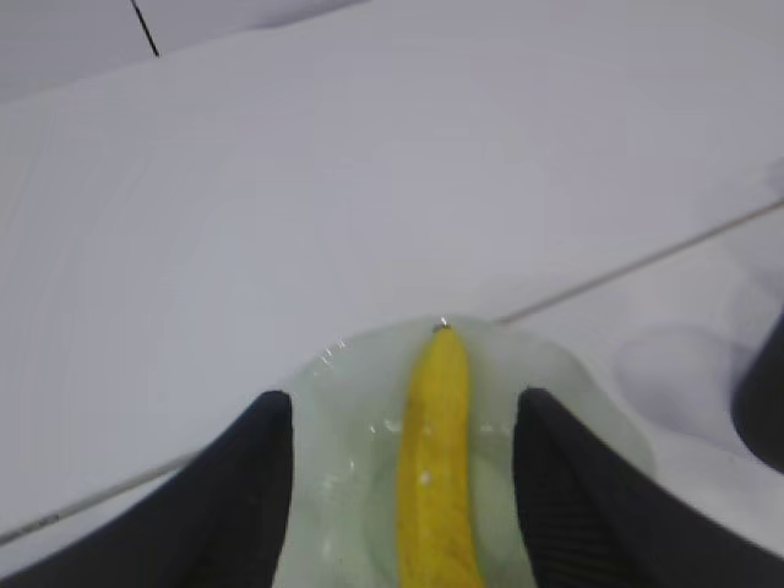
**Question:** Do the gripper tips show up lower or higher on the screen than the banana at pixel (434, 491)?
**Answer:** Higher.

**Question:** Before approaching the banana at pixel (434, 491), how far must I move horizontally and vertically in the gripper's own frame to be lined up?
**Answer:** 1.9 centimeters to the right; 15.0 centimeters down.

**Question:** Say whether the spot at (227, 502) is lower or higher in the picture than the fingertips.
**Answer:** Lower.

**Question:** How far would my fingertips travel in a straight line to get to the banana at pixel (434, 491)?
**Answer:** Approx. 21.8 centimeters.

